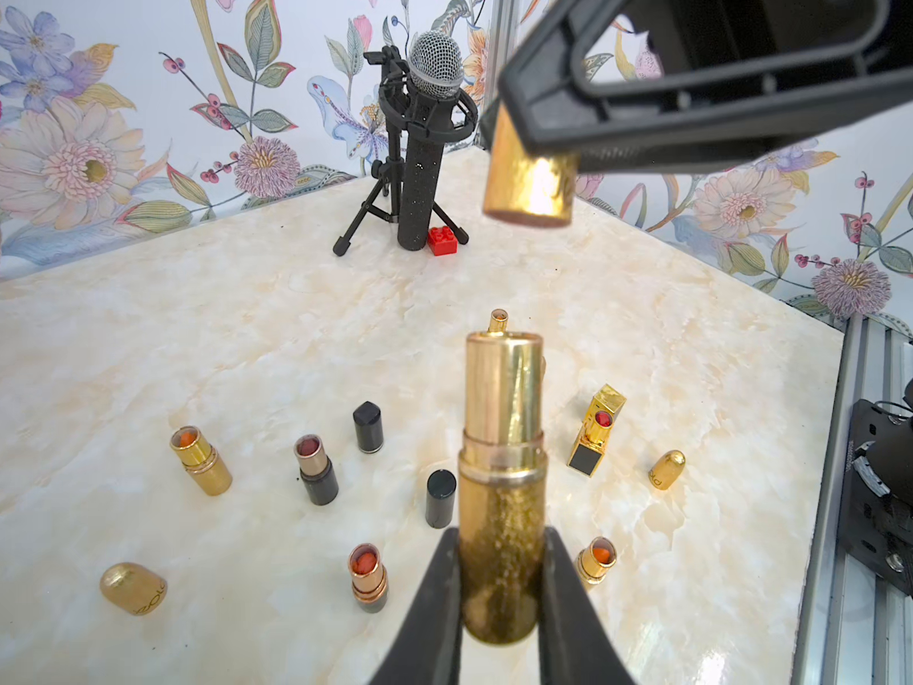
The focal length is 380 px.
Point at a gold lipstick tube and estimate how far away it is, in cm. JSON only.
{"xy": [502, 458], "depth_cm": 8.1}
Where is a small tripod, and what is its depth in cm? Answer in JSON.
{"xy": [388, 169], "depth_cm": 47.8}
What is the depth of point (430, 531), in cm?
28.2
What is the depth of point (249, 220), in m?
0.507
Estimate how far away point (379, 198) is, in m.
0.539
